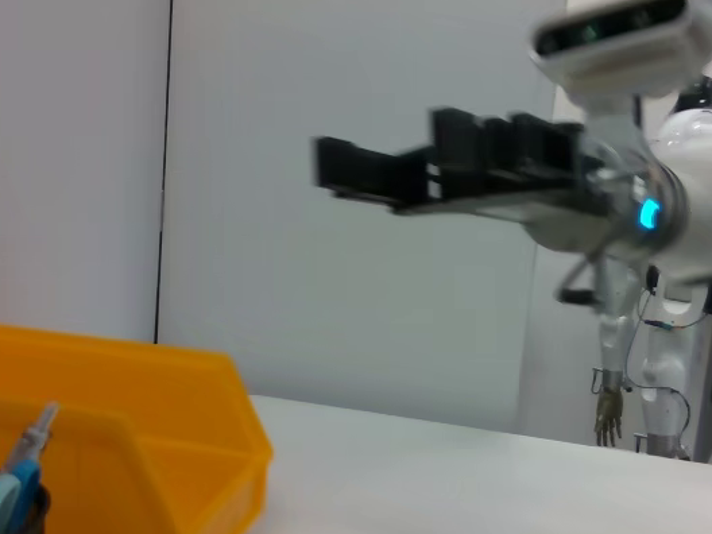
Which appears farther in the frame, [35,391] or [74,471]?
[35,391]

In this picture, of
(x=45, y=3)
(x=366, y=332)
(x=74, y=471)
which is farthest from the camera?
(x=366, y=332)

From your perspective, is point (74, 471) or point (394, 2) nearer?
point (74, 471)

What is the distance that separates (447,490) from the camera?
0.632 metres

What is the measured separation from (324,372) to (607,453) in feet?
0.941

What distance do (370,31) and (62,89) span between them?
0.302 metres

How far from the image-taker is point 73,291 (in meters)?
0.703

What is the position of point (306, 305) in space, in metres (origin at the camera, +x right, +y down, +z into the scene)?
(-0.051, 0.040, 0.850)

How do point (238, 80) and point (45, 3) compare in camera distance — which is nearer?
point (45, 3)

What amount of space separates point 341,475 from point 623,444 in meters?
1.937

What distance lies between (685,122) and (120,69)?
146.3 cm

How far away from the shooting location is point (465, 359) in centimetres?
81.9

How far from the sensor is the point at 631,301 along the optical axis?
220.7 cm

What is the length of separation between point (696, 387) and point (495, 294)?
133.9 cm

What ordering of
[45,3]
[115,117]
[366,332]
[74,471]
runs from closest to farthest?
1. [74,471]
2. [45,3]
3. [115,117]
4. [366,332]

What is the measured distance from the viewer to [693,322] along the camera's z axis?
1745 millimetres

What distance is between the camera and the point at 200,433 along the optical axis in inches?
20.10

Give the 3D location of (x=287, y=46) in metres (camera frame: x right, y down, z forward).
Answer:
(-0.067, -0.218, 0.821)

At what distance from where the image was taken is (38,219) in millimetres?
635

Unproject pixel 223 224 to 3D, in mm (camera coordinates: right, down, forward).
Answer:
(-139, -45, 858)

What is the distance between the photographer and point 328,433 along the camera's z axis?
742 millimetres

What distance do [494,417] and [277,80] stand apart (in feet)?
1.314

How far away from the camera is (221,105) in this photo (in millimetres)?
840
